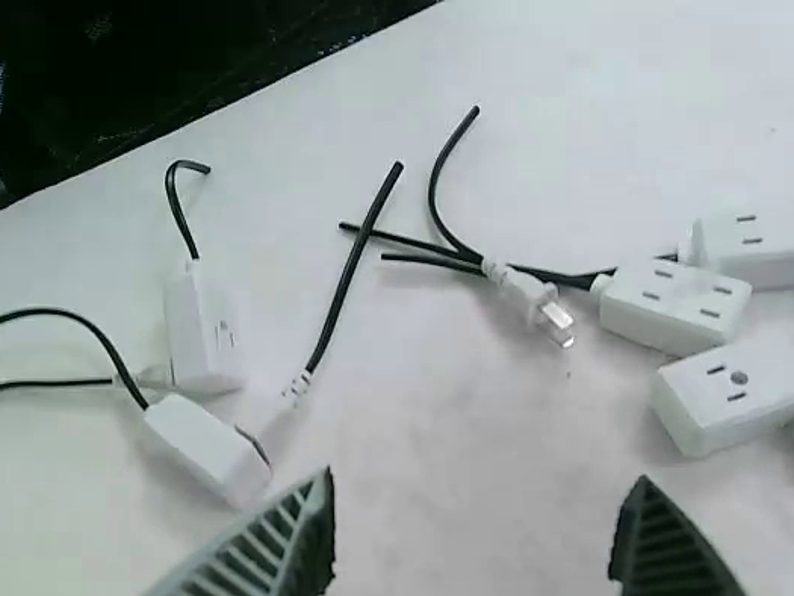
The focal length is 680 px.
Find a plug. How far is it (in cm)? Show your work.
Pixel: (676, 309)
Edges: (593, 283), (735, 326)
Apparent size = sqrt((735 - 593)**2 + (326 - 283)**2) = 148 px
Real size ~ 5.5 cm
Depth = focal length * real size / apparent size = 680 * 5.5 / 148 = 25.3 cm
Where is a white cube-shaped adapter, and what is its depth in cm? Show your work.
Pixel: (198, 313)
Edges: (193, 260), (210, 394)
Apparent size = sqrt((210 - 193)**2 + (394 - 260)**2) = 135 px
Real size ~ 5.9 cm
Depth = focal length * real size / apparent size = 680 * 5.9 / 135 = 29.7 cm
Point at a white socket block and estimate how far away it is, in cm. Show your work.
Pixel: (781, 245)
Edges: (762, 211), (768, 288)
Apparent size = sqrt((768 - 762)**2 + (288 - 211)**2) = 77 px
Real size ~ 3.0 cm
Depth = focal length * real size / apparent size = 680 * 3.0 / 77 = 26.5 cm
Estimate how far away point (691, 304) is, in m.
0.251
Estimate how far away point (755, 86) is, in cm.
33.3
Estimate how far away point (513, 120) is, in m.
0.362
